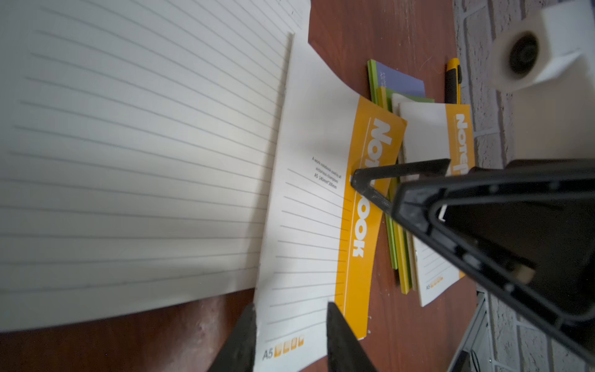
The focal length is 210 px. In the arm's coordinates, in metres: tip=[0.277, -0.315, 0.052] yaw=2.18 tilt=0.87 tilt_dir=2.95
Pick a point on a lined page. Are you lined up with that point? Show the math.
Lined page: pixel (141, 88)
Where the gripper would land if it went straight down: (254, 288)
Error right in the picture ≈ -0.059 m
Error up in the picture ≈ 0.092 m
Picture right, in the arm's axes = (cos(yaw), sin(yaw)) = (cos(2.18), sin(2.18)) = (-0.572, 0.820)
Picture up, in the arm's axes = (-sin(yaw), cos(yaw)) = (-0.820, -0.572)
Move = error right · picture right + error up · picture up = -0.059 · (-0.572, 0.820) + 0.092 · (-0.820, -0.572) = (-0.042, -0.101) m
New position = tip + move = (0.277, -0.315) + (-0.042, -0.101) = (0.235, -0.416) m
Length of the move = √((-0.042)² + (-0.101)²) = 0.109 m
Lined up (within 0.02 m)? 0.109 ≥ 0.02, so no
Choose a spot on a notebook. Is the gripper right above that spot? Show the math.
Notebook: pixel (341, 136)
Where the gripper would land if it went straight down: (254, 288)
Error right in the picture ≈ 0.077 m
Error up in the picture ≈ 0.100 m
Picture right, in the arm's axes = (cos(yaw), sin(yaw)) = (cos(2.18), sin(2.18)) = (-0.572, 0.820)
Picture up, in the arm's axes = (-sin(yaw), cos(yaw)) = (-0.820, -0.572)
Move = error right · picture right + error up · picture up = 0.077 · (-0.572, 0.820) + 0.100 · (-0.820, -0.572) = (-0.126, 0.006) m
New position = tip + move = (0.277, -0.315) + (-0.126, 0.006) = (0.151, -0.309) m
Length of the move = √((-0.126)² + 0.006²) = 0.126 m
Lined up (within 0.02 m)? 0.126 ≥ 0.02, so no
